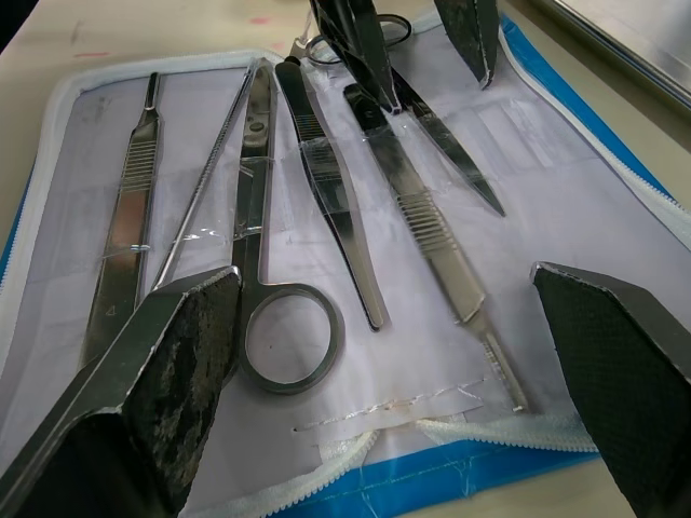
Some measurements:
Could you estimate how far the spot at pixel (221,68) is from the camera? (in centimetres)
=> Approximately 17.0 cm.
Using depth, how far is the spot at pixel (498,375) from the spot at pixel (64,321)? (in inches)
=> Straight line: 4.0 in.
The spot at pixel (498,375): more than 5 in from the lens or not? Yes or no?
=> no
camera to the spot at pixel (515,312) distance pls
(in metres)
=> That's 0.099 m.
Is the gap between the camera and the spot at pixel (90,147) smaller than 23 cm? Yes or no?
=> yes
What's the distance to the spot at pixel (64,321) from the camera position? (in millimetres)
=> Around 102 mm.
